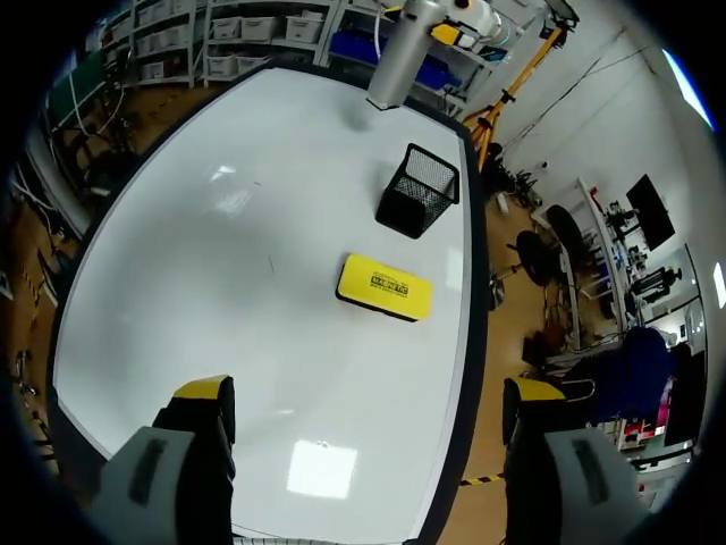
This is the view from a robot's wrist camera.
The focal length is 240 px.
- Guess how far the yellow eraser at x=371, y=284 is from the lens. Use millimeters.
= 267
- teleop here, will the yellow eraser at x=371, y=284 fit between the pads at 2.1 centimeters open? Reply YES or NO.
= NO
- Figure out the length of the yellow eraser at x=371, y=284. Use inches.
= 4.3
